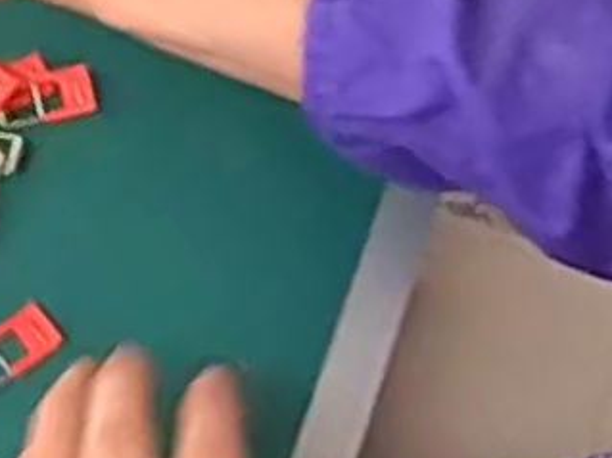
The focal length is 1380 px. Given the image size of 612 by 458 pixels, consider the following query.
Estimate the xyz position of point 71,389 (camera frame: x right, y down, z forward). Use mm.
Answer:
(-66, 45, 386)

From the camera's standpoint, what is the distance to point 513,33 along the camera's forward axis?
427 mm

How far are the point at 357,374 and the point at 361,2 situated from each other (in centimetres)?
12.6

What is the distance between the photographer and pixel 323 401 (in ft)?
1.520

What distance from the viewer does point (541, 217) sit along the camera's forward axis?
1.446ft

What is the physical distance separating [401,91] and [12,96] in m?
0.149

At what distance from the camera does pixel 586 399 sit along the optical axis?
1.937 ft

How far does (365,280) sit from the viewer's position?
1.600 feet

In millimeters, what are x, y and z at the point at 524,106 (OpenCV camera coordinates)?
(66, -37, 419)

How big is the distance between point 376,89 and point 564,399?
0.206 m

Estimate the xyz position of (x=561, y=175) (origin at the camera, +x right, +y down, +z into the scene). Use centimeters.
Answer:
(7.7, -1.6, 42.3)

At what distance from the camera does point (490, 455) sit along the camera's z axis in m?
0.607

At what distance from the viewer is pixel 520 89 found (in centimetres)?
41.9

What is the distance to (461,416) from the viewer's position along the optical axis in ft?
1.996

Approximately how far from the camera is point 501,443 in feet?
1.984
